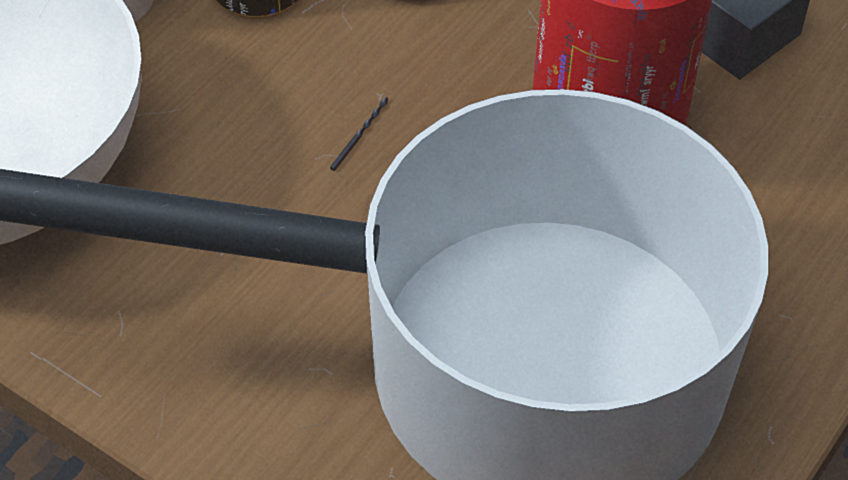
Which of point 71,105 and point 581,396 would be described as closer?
point 581,396

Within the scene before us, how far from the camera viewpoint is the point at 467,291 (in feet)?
2.67

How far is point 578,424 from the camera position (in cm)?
67.6

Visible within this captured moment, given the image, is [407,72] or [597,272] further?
[407,72]

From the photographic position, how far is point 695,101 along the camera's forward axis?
89.4cm

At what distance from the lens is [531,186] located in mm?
817

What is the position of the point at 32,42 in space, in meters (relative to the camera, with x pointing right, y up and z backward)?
(-0.203, 0.102, -0.881)

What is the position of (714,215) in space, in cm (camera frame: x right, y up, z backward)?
(13.1, 1.1, -76.8)

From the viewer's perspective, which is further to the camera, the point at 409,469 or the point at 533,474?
the point at 409,469

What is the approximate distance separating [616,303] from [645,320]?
1.6cm

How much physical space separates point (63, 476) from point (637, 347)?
86.8cm

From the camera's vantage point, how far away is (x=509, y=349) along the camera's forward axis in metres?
0.79

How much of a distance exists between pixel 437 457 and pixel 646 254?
16.1 cm

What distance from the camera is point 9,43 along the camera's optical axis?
0.88m

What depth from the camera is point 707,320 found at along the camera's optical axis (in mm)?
804

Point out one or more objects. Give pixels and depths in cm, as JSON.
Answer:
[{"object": "pot", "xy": [513, 281], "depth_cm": 81.7}]

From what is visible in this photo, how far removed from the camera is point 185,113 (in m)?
0.89

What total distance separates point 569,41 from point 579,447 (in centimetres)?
20.3
